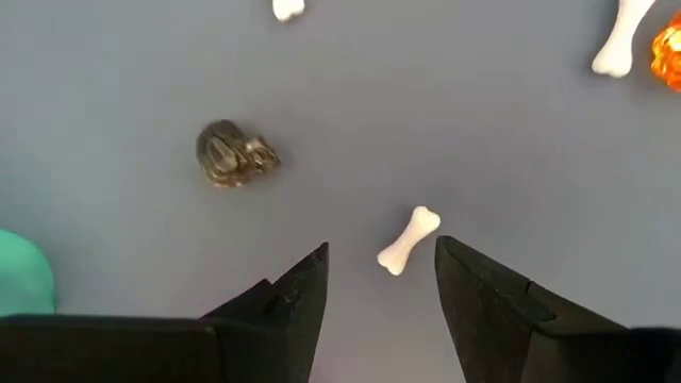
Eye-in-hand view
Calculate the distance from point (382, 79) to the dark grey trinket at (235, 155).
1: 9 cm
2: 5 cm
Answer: 2
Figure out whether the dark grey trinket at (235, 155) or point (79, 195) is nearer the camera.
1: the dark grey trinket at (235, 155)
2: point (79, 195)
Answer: 1
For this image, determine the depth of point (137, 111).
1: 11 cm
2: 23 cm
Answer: 1
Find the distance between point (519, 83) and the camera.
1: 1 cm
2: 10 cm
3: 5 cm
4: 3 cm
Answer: 2
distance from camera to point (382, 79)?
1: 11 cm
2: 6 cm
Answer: 1
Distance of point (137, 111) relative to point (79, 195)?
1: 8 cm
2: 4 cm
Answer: 2
